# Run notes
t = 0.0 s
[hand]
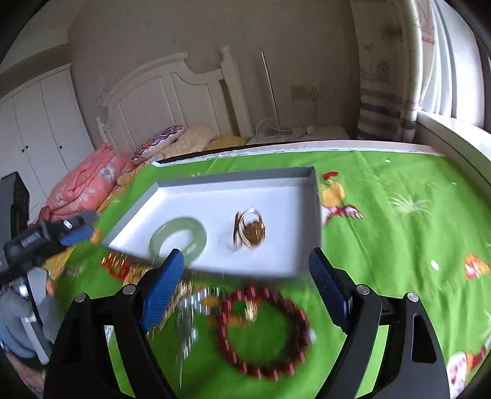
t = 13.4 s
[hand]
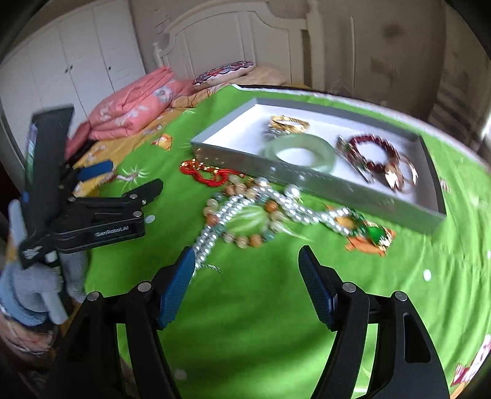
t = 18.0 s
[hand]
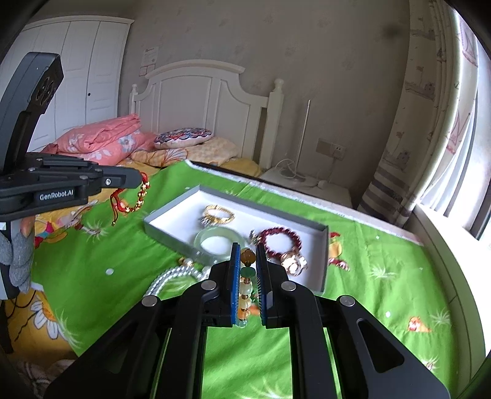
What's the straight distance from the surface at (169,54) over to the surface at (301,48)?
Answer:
112.9 cm
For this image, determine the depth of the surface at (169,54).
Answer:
117.6 cm
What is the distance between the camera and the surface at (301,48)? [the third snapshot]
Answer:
83.3 cm
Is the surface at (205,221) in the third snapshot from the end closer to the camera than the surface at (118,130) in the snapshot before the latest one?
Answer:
yes
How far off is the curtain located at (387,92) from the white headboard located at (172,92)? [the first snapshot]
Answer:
119.8 cm
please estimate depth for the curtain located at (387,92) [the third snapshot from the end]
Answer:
47.1 cm
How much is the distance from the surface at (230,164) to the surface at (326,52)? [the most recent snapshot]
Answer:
93.2 cm
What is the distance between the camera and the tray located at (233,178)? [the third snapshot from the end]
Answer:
29.8 cm
